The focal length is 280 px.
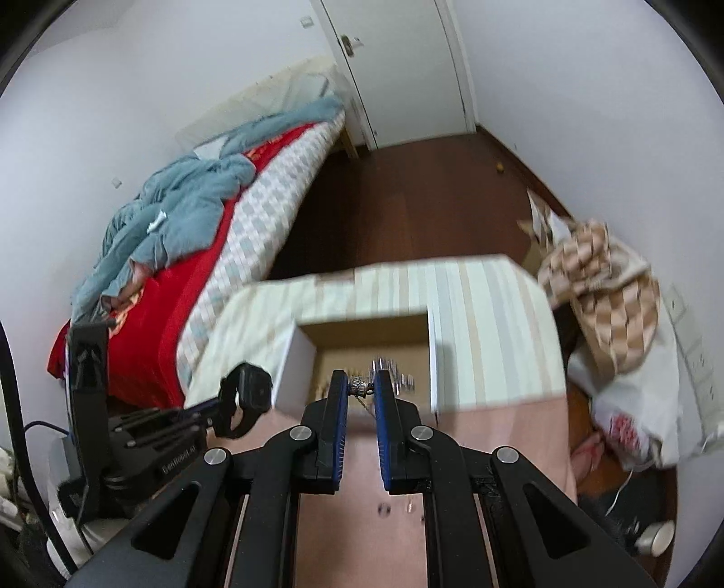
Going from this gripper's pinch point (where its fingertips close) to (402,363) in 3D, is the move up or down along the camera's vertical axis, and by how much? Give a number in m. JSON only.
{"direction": "down", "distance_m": 0.037}

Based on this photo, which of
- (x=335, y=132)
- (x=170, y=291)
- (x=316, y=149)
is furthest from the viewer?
(x=335, y=132)

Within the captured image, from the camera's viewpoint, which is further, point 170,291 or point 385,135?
point 385,135

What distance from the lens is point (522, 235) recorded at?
1038 mm

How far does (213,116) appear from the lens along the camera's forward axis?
1.714m

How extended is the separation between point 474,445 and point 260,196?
0.890 metres

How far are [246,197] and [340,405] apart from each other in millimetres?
920

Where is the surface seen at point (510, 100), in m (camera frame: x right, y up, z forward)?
(0.844, 1.162, 1.063)

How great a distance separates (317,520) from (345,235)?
1.285 metres

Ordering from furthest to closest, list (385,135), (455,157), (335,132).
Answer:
(385,135) → (455,157) → (335,132)

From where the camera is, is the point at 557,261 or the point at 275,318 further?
the point at 557,261

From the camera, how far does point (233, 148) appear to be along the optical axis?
1675 mm

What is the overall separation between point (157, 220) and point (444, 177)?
1513 mm

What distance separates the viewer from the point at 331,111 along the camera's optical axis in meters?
1.453

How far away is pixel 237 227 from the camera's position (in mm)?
725

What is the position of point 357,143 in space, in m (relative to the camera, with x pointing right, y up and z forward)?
(-0.022, 1.394, 2.080)

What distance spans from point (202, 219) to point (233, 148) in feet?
4.754

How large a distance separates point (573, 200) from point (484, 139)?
1.265m

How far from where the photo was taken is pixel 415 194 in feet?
4.777

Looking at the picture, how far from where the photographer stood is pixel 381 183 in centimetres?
165.1

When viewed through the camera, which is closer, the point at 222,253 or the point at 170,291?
the point at 170,291

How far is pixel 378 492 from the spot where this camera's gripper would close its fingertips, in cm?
22.0

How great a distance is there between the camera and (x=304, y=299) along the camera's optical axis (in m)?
0.485

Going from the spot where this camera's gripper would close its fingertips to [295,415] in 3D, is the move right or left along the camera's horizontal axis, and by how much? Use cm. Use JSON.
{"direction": "left", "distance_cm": 8.0}

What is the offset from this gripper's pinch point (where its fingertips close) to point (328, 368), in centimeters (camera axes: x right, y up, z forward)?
(-4.5, -4.9, 25.8)

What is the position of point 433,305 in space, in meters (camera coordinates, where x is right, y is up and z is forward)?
(0.108, 0.003, 0.402)

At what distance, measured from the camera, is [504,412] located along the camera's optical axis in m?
0.277
